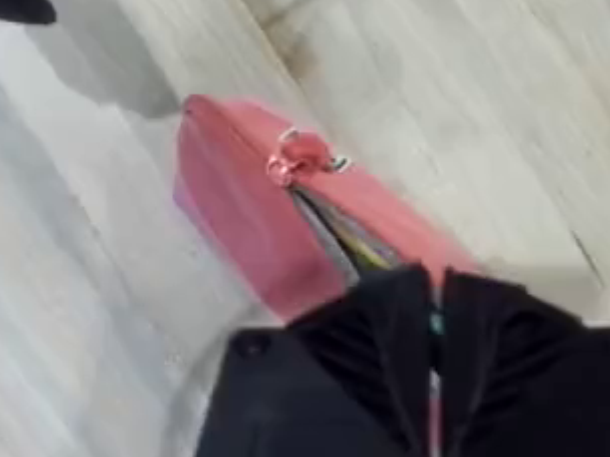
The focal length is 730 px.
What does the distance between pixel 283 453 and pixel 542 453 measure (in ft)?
0.161

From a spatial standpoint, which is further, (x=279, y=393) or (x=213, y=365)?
(x=213, y=365)

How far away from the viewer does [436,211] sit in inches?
16.55

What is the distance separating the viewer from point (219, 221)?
388mm

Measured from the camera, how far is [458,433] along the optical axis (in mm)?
142

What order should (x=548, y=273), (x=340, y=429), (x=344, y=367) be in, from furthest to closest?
(x=548, y=273) → (x=344, y=367) → (x=340, y=429)

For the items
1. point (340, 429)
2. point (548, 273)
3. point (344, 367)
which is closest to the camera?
point (340, 429)

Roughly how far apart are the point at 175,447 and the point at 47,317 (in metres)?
0.101

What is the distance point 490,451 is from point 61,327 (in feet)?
1.113

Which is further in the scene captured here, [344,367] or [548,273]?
[548,273]

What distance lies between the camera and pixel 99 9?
0.439 metres

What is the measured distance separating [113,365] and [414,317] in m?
0.294

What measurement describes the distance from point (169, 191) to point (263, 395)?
29.0cm

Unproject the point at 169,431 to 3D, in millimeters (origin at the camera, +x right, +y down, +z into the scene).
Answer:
(-73, 114, 426)

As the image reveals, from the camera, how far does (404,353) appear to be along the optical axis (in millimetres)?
163

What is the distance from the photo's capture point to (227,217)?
0.379 m

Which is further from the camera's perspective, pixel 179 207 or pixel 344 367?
pixel 179 207

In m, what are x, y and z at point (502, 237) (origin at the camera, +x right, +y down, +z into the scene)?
(0.115, 0.005, 0.417)

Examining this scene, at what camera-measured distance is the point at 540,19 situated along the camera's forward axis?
0.421 metres

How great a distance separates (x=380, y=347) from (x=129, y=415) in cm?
29.7

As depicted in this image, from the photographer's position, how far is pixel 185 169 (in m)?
0.394

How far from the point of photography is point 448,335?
6.55 inches

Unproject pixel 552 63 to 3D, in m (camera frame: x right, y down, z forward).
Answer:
(0.146, -0.099, 0.420)
